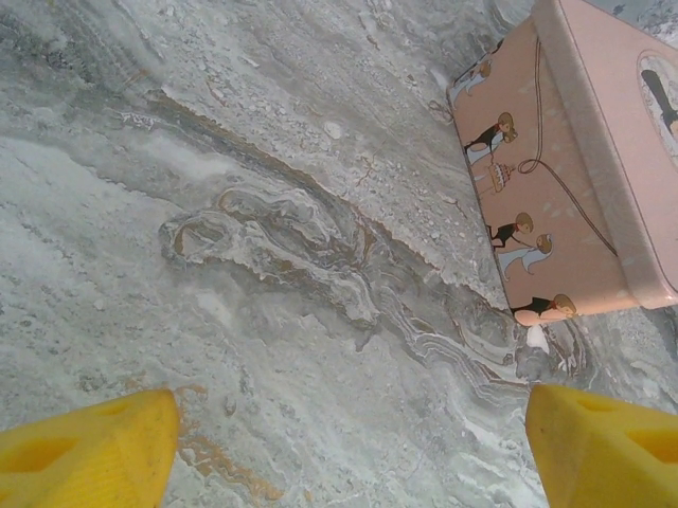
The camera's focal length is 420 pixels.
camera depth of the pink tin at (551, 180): 22.7 centimetres.
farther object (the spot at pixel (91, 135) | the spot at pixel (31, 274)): The spot at pixel (91, 135).
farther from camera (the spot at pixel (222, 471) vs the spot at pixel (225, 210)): The spot at pixel (225, 210).
